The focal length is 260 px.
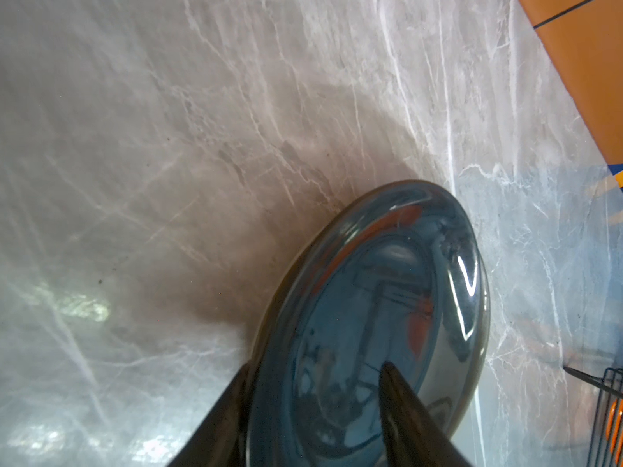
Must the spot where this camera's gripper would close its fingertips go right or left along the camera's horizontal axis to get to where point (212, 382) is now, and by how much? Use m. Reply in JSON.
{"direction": "left", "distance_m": 0.044}

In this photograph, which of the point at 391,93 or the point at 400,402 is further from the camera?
the point at 391,93

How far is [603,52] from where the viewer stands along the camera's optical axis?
0.677ft

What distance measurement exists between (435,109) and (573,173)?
7.28 inches

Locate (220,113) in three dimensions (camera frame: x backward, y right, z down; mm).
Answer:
(-105, -36, -45)

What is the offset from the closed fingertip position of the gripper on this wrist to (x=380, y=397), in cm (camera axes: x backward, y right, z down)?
(0.0, 2.3, 0.6)

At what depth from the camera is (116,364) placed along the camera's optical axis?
0.099 metres

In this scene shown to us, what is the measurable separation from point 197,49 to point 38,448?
143 mm

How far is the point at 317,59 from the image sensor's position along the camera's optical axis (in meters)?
0.120

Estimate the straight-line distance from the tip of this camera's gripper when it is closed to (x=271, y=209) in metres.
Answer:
0.067

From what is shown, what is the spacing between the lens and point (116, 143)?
92mm

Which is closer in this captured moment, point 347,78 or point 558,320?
point 347,78

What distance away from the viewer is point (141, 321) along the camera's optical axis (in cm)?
10.1

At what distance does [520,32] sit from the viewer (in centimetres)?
18.0

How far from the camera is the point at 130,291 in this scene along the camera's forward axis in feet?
0.324

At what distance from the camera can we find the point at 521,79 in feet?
0.610

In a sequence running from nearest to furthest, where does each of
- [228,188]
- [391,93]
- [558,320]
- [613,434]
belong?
1. [228,188]
2. [391,93]
3. [558,320]
4. [613,434]

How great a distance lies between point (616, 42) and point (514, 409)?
29.2cm

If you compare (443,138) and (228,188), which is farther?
(443,138)

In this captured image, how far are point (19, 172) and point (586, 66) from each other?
37.8 cm

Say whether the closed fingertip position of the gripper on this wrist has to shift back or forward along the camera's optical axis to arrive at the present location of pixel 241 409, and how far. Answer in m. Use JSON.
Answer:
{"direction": "back", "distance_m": 0.021}

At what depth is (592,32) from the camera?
198 millimetres

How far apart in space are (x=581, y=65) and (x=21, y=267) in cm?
38.6

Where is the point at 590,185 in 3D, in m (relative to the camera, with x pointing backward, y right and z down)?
(-0.249, 0.275, -0.044)

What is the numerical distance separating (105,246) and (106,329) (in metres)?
0.028

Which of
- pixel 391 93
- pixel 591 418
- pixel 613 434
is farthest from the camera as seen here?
pixel 613 434

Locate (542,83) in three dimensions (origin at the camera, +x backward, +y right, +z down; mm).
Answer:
(-198, 182, -110)
